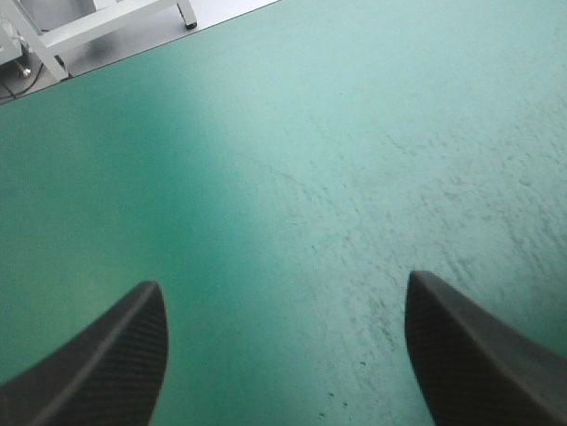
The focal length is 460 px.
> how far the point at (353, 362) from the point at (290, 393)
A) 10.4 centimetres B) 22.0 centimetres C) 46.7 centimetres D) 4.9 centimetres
D
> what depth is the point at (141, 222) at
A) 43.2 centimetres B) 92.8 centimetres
A
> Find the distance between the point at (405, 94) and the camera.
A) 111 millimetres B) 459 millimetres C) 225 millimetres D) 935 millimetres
B
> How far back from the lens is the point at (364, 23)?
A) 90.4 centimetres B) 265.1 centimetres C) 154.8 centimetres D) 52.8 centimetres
D
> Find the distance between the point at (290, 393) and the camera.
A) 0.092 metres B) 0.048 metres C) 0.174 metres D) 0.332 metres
D
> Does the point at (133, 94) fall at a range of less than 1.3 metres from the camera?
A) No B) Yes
B
